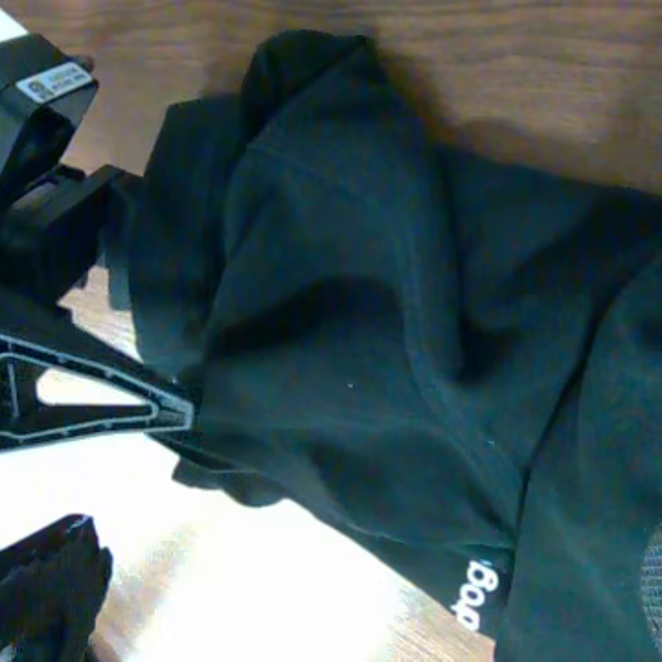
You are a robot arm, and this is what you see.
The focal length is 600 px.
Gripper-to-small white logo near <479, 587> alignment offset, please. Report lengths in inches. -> right 1.4 / down 3.5
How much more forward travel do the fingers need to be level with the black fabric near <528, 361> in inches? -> 3.0
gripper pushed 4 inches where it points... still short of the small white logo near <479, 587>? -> no
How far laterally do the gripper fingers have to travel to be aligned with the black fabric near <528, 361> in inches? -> right 1.7
